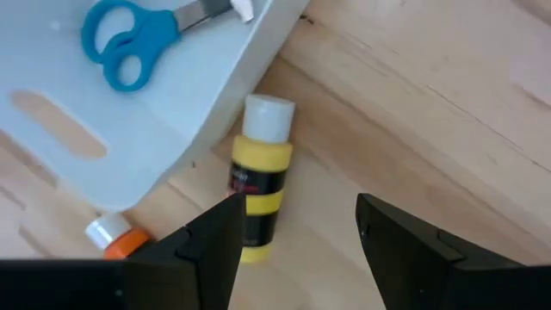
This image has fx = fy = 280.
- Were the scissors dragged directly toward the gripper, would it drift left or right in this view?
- Right.
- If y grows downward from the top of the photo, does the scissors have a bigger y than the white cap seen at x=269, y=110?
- No.
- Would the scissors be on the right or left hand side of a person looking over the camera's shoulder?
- Left.
